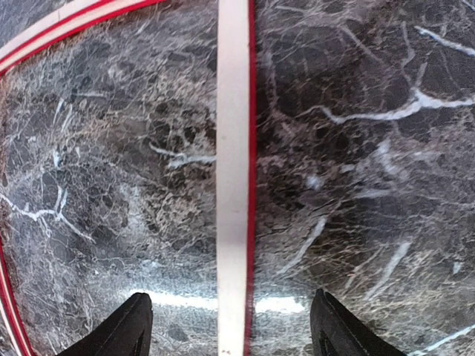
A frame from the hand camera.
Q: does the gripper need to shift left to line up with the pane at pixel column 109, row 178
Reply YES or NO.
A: YES
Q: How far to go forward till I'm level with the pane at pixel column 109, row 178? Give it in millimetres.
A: The pane at pixel column 109, row 178: 85 mm.
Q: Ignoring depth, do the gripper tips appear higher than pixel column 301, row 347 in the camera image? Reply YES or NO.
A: YES.
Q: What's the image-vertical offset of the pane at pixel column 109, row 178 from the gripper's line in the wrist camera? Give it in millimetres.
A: 17 mm up relative to the gripper axis.
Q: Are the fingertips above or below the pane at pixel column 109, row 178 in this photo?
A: In the photo, the fingertips are below the pane at pixel column 109, row 178.
